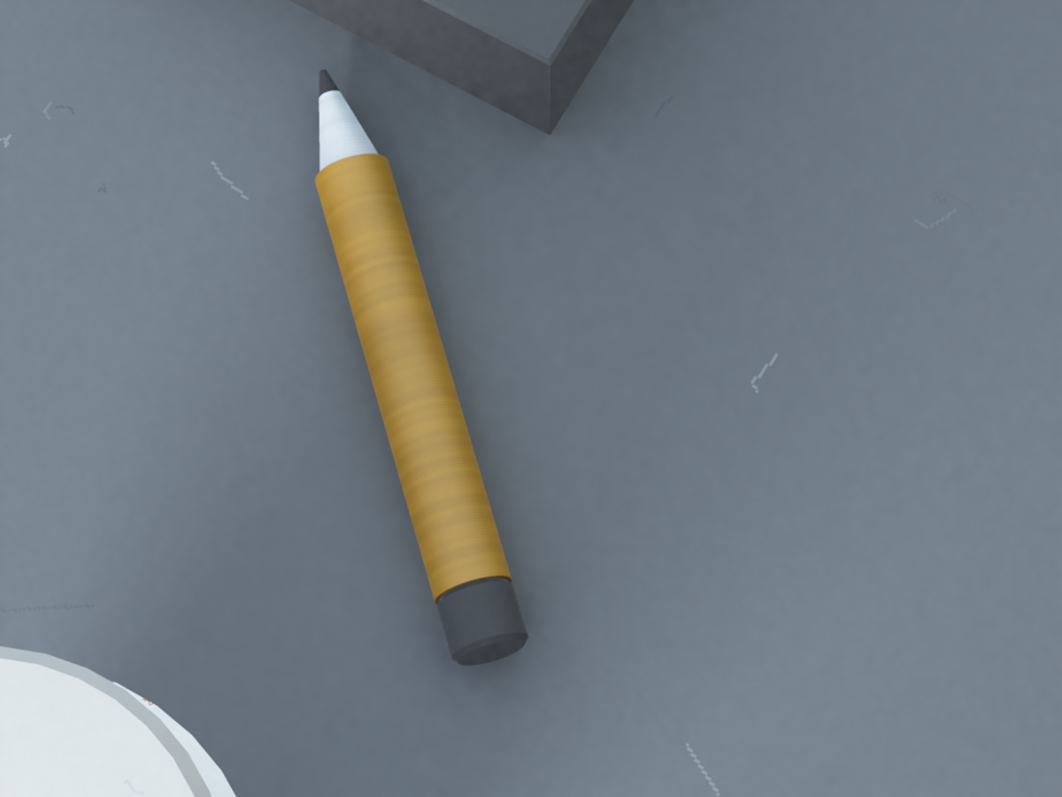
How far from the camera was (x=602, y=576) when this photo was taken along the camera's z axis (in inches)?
21.38

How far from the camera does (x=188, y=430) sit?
1.813ft

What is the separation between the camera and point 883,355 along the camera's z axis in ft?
1.83

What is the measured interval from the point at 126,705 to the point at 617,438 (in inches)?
7.23

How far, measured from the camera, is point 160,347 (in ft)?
1.83

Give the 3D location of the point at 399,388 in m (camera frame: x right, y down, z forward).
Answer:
(-0.023, -0.002, 0.541)

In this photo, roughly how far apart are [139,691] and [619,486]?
0.307ft

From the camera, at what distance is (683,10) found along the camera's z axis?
0.58m

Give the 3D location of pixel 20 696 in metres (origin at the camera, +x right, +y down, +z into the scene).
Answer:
(-0.065, 0.038, 0.384)

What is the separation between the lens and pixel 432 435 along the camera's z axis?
1.762 ft

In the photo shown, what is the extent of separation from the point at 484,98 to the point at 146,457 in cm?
9.4

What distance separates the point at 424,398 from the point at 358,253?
0.101ft

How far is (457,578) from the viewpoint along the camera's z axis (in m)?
0.53

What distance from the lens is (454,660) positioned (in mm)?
531
